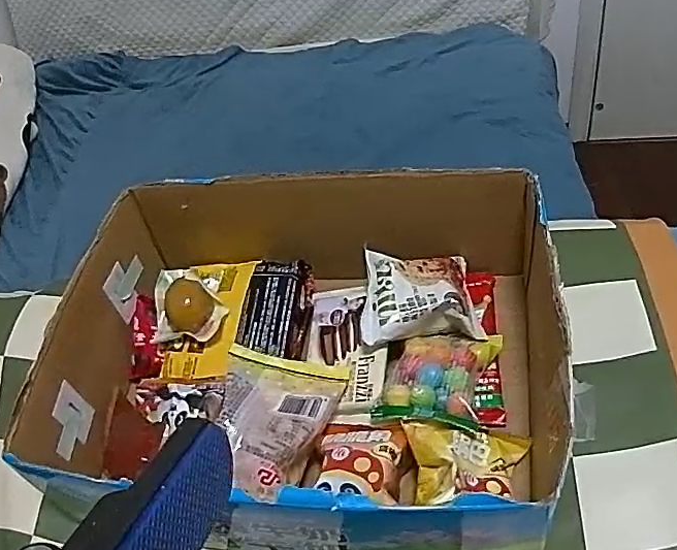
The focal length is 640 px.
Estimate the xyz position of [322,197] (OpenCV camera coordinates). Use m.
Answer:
(-0.012, -0.057, 0.473)

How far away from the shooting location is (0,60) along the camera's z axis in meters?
1.415

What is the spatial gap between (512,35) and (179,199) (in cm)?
128.2

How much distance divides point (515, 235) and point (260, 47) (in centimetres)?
135.4

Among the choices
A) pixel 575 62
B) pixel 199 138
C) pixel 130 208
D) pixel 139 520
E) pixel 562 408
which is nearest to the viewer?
pixel 139 520

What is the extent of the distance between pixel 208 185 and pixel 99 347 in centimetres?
15.0

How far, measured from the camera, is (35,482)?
0.363 m

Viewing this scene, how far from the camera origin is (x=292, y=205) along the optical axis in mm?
483

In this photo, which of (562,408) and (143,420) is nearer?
(562,408)

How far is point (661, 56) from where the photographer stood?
1.682 meters

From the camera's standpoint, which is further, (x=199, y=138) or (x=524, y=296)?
(x=199, y=138)

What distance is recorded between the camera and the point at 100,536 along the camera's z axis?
8.5cm

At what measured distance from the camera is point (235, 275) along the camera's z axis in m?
0.500

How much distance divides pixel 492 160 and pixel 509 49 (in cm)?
46.0

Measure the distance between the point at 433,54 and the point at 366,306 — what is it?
1.188m

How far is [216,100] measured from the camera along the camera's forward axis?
146.2 centimetres

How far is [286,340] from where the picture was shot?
458 mm

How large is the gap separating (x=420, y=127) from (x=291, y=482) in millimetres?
1016

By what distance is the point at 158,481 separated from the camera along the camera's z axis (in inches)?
3.88

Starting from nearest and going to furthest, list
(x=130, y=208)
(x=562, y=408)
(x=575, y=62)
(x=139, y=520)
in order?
(x=139, y=520), (x=562, y=408), (x=130, y=208), (x=575, y=62)

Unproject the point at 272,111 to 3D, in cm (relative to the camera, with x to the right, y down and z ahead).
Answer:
(-15.5, -35.8, 139.5)

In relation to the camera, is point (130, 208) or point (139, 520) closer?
point (139, 520)

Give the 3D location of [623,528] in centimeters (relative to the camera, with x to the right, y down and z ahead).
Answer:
(16.8, 16.1, 34.4)
